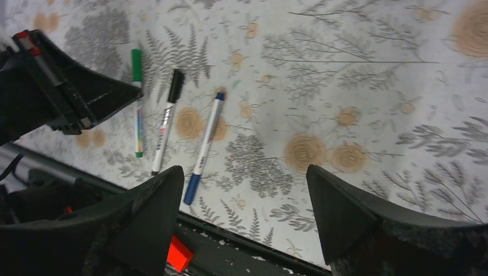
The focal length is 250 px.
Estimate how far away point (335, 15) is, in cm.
23.0
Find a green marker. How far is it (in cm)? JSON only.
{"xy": [136, 52], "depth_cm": 33.1}
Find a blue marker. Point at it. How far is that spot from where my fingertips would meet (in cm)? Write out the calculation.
Where the fingertips would meet: at (245, 171), depth ≈ 14.9 cm
Blue marker: at (190, 192), depth ≈ 30.2 cm
Forward = object depth - fingertip depth = 30.2 - 14.9 = 15.3 cm
Right of the fingertips ≈ -6.7 cm
Down from the fingertips ≈ 4.5 cm
Distance = √(forward² + right² + down²) = √(15.3² + (-6.7)² + 4.5²) = 17.3 cm
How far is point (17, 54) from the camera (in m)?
0.211
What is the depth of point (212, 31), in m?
0.286
